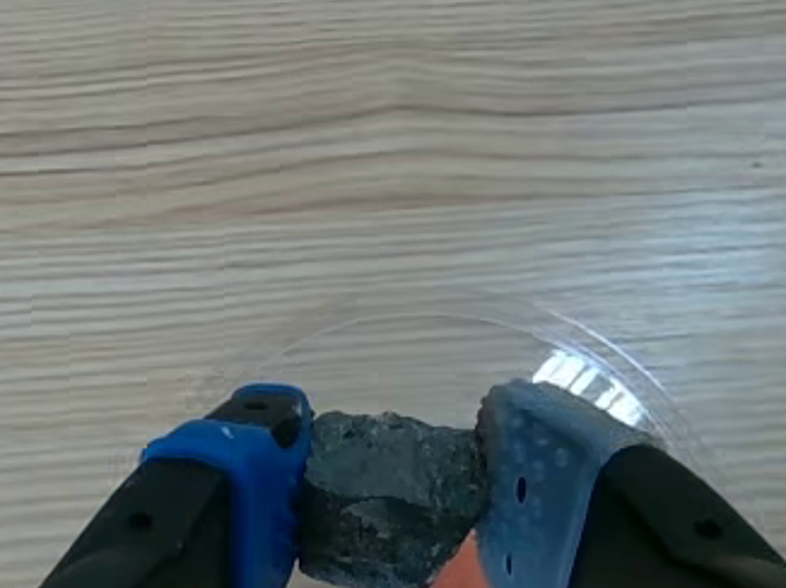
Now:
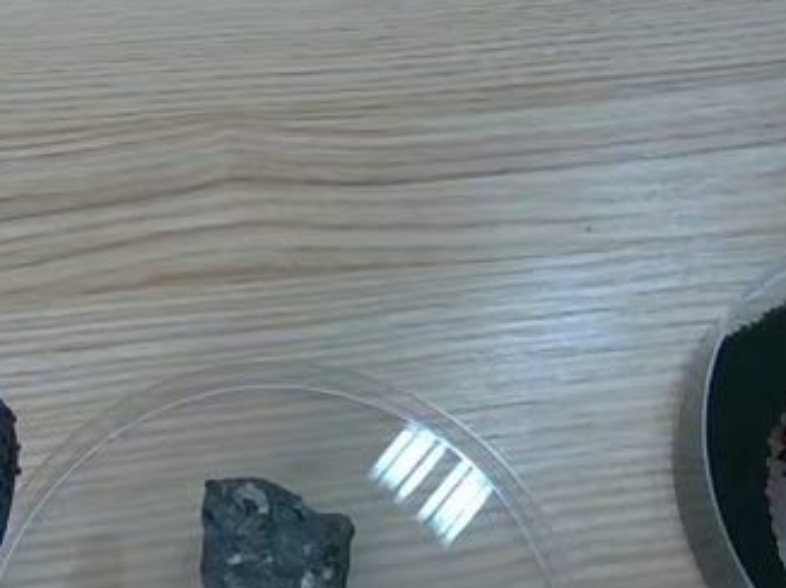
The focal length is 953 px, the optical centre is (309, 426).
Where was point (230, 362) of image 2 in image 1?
[390, 285]
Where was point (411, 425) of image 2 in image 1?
[561, 352]
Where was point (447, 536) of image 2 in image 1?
hidden
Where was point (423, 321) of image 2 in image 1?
[584, 251]
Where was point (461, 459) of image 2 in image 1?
[614, 386]
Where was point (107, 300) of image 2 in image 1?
[272, 221]
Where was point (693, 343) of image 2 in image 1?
out of view
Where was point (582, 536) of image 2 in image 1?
[740, 469]
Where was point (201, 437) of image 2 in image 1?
[361, 356]
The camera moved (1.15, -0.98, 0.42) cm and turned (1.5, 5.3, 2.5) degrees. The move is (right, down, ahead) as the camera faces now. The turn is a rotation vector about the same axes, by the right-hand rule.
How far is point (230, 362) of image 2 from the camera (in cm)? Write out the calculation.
Match in image 1: (390, 285)
Lens distortion: small
With the camera's turn undone = (390, 285) rotated by (-1.5, -5.3, -2.5) degrees = (296, 309)
Disparity in x = 296 - 230 = 66 px
Pixels from centre = 296 - 309 = -13 px
Depth = (focal length × move right - pixels from centre × move ahead) / disparity = (953 × 1.15 - (-13) × 0.42) / 66 = (1095.95 - (-5.46)) / 66 = 1101.41 / 66 = 16.7 cm
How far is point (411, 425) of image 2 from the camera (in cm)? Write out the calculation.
Match in image 1: (561, 352)
Lens distortion: small
With the camera's turn undone = (561, 352) rotated by (-1.5, -5.3, -2.5) degrees = (466, 369)
Disparity in y = 369 - 425 = -56 px
Pixels from centre = 369 - 426 = -57 px
Depth = (focal length × move down - pixels from centre × move ahead) / disparity = (953 × (-0.98) - (-57) × 0.42) / (-56) = (-933.94 - (-23.94)) / (-56) = -910 / (-56) = 16.2 cm
